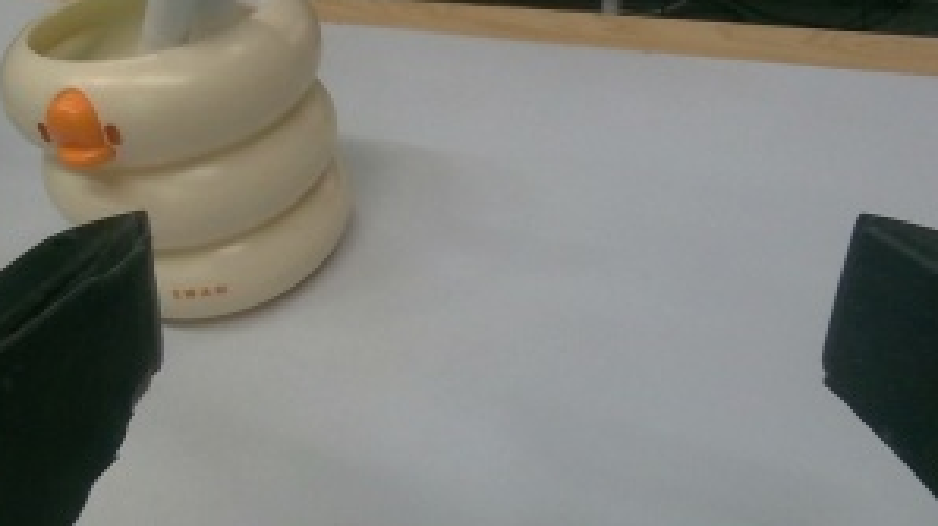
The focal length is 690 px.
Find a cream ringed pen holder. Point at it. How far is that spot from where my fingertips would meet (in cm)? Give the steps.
Where the fingertips would meet: pixel (475, 241), depth ≈ 11.2 cm
Cream ringed pen holder: pixel (184, 130), depth ≈ 19.7 cm
Forward = object depth - fingertip depth = 19.7 - 11.2 = 8.5 cm
Right of the fingertips ≈ -7.7 cm
Down from the fingertips ≈ -2.7 cm
Distance = √(forward² + right² + down²) = √(8.5² + (-7.7)² + (-2.7)²) = 11.8 cm
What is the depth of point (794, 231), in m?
0.25
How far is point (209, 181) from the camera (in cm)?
21.1
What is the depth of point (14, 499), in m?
0.06
